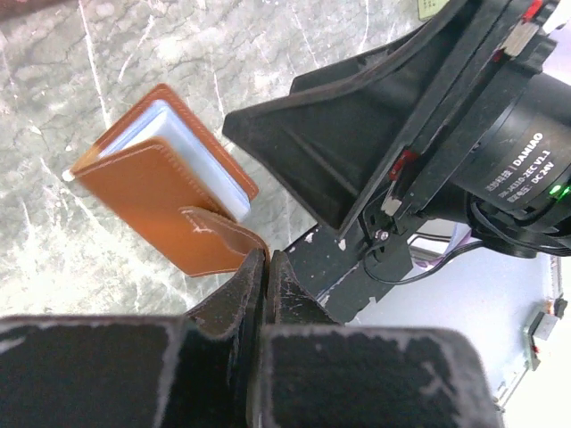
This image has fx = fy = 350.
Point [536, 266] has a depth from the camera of 61.3 centimeters.
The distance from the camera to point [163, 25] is 22.0 centimeters.
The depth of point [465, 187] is 15.7 centimeters.
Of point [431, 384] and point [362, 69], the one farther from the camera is point [362, 69].
